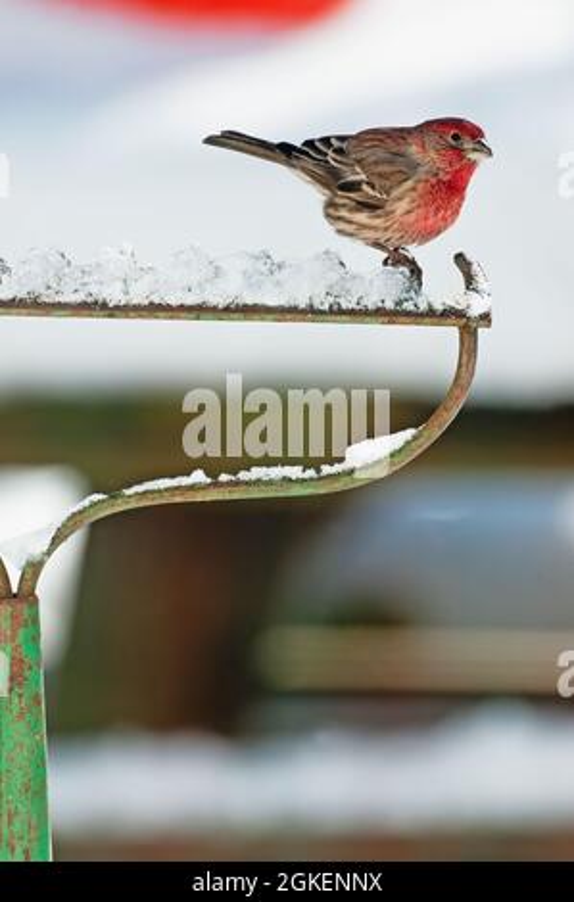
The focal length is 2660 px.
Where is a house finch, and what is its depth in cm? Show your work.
Location: (382, 179)
Edge pixels: (206, 142), (465, 187)
Apparent size = √((465 − 206)² + (187 − 142)²) = 263 px
True size ≈ 12.3 cm
Distance = focal length × true size / apparent size = 2660 × 12.3 / 263 = 124.4 cm
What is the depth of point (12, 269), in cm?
79.3
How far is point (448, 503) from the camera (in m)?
1.434
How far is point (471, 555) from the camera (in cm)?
149.7
